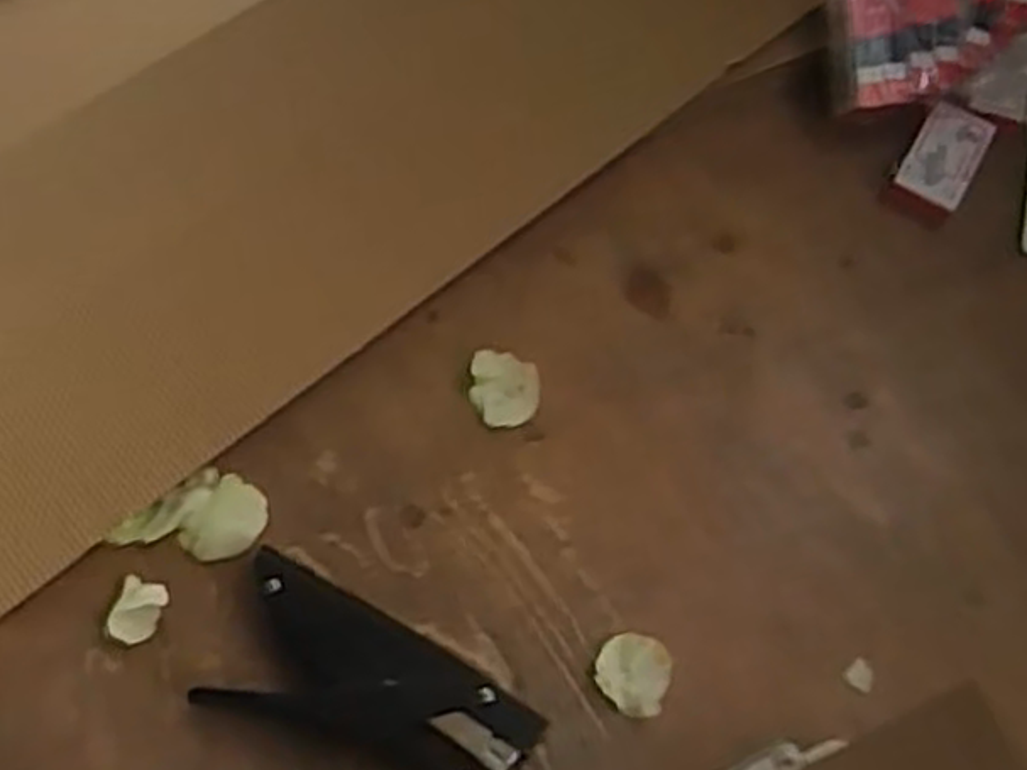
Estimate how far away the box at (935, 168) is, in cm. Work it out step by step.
Edge pixels: (969, 110), (914, 216)
True size ≈ 6.9 cm
Size in pixels = √((969 − 914)² + (216 − 110)²) = 119 px
Focal length ≈ 1150 px
Depth = focal length × true size / size in pixels = 1150 × 6.9 / 119 = 66.7 cm
